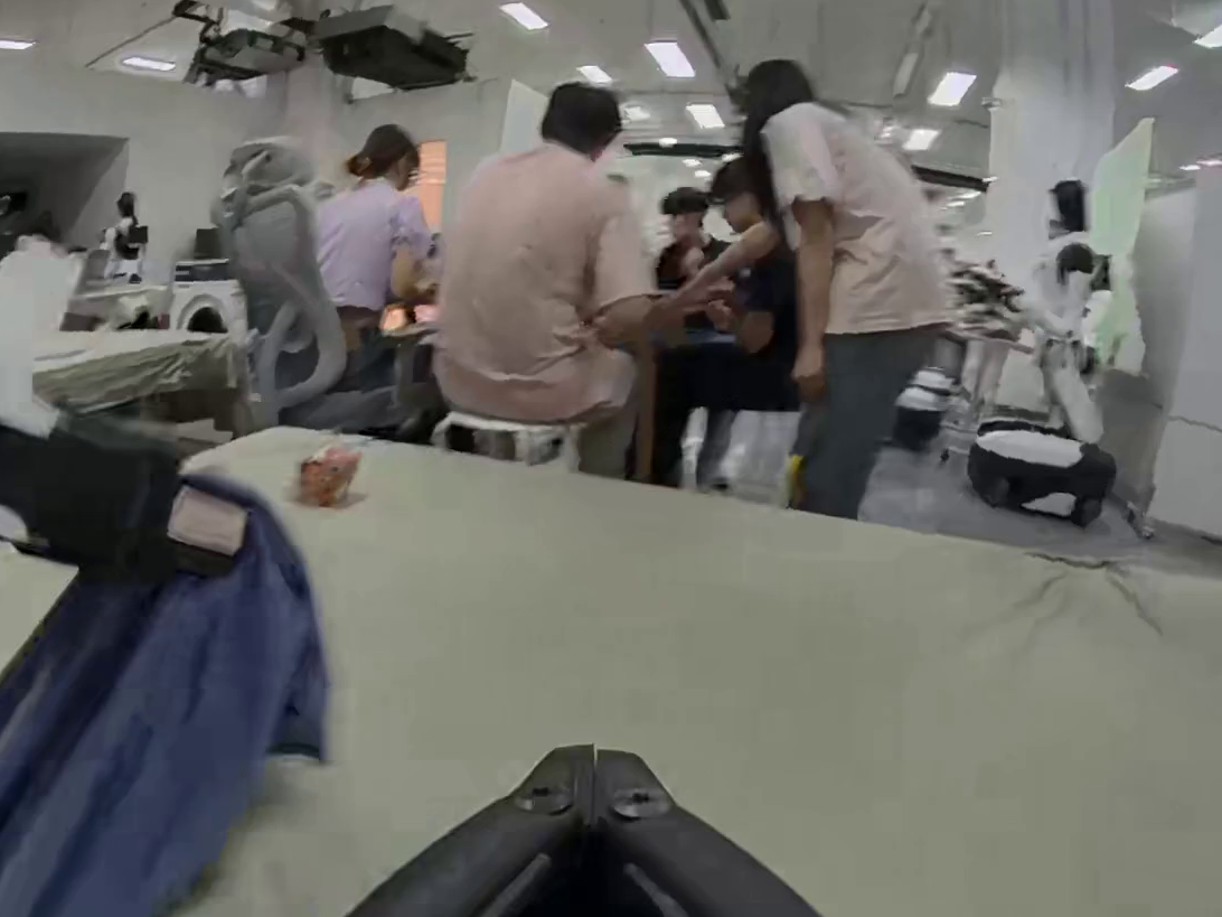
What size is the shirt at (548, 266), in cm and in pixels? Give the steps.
True size: about 66.3 cm
Edge pixels: (533, 421), (560, 145)
Size in pixels = sqrt((560 - 533)^2 + (421 - 145)^2) = 277 px
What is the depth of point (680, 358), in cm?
199.8
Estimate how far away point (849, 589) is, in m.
0.738
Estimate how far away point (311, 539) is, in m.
0.771
